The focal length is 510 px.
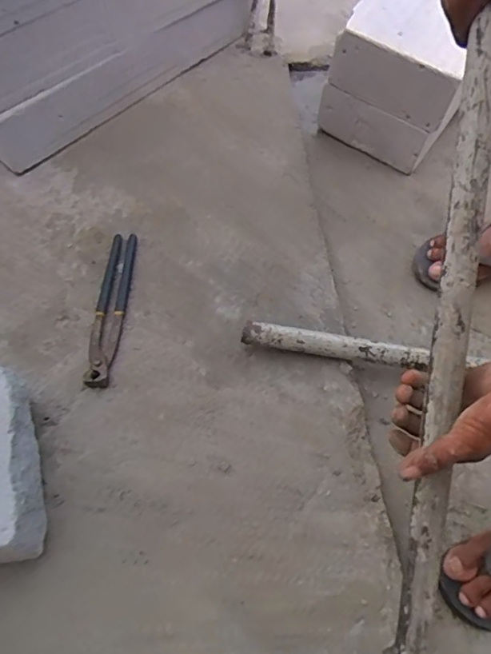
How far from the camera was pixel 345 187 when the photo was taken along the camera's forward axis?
2.824 feet

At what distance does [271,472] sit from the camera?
24.08 inches

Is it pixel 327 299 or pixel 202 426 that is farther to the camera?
pixel 327 299

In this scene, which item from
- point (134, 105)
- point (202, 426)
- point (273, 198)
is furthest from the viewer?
point (134, 105)

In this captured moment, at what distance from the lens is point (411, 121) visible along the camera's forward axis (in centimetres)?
80.6

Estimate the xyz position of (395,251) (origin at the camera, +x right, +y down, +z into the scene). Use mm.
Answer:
(241, -121, 812)

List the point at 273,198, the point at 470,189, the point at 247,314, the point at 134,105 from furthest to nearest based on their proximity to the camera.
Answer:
the point at 134,105, the point at 273,198, the point at 247,314, the point at 470,189

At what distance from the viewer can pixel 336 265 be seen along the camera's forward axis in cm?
78.9

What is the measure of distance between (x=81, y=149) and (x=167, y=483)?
58.5 cm

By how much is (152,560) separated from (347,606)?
0.22m

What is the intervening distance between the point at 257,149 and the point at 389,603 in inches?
27.77

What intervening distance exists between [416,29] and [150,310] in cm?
56.7

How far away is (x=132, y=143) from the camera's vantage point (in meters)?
0.88

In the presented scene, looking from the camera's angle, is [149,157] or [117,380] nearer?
[117,380]

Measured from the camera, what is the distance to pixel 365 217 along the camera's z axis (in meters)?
0.84

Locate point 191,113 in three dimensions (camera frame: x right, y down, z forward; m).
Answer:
(-0.098, -0.385, 0.915)

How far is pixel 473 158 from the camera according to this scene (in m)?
0.43

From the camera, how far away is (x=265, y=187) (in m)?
0.84

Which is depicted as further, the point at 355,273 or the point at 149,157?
the point at 149,157

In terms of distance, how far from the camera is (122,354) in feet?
2.26

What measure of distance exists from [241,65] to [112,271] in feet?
1.75

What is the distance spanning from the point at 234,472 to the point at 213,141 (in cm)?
56.9

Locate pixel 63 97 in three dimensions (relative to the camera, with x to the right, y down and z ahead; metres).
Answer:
(-0.289, -0.366, 0.805)
